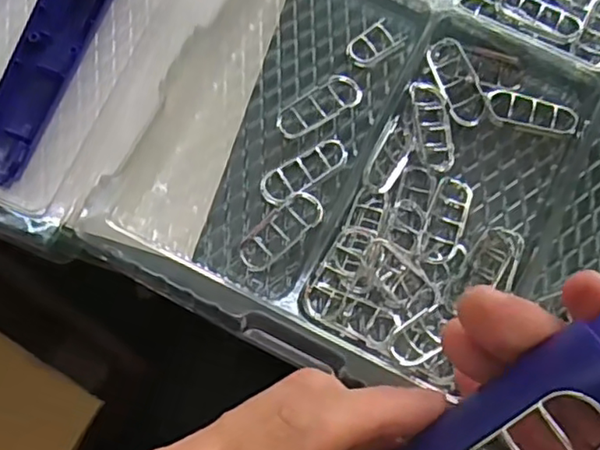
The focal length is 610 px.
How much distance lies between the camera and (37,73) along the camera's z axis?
1.188ft

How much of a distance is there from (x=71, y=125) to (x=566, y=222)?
0.288m

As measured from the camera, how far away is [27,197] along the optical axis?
13.72 inches

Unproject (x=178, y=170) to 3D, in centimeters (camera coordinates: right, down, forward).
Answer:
(-6.9, -3.1, 34.8)

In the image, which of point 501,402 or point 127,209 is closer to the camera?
point 501,402

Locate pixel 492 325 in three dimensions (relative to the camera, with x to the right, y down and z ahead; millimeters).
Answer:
(57, 30, 181)

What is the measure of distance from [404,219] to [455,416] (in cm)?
16.8

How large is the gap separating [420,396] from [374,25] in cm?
25.1

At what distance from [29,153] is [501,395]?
27.8 centimetres

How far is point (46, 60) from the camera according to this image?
36.4 centimetres

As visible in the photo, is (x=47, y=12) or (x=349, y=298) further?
(x=47, y=12)

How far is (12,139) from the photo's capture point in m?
0.352

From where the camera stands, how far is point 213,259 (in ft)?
1.094

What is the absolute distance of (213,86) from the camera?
0.361 m

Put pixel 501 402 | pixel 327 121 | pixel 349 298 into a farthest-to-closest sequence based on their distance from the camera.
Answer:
pixel 327 121, pixel 349 298, pixel 501 402

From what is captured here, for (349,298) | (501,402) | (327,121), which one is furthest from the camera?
(327,121)

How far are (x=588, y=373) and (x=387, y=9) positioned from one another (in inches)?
10.63

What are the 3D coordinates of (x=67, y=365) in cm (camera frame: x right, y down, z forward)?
(-28.4, 17.2, 75.0)

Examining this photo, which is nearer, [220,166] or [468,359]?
[468,359]

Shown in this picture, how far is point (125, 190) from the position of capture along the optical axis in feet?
1.109

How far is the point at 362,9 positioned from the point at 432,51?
0.168 ft

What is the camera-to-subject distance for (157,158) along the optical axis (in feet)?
1.140

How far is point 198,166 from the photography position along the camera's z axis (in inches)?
13.80
